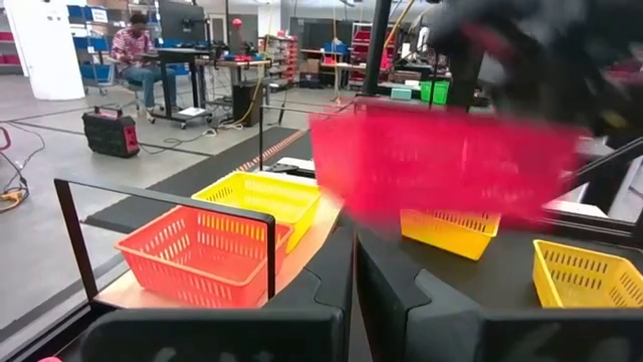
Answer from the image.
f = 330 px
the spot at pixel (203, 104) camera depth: 468.0 centimetres
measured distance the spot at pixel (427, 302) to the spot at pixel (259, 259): 35.9 centimetres
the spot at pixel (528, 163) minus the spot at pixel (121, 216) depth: -206.7 centimetres
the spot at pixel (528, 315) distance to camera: 3.4 centimetres
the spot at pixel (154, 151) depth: 345.4 centimetres
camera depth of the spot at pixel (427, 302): 5.9 centimetres
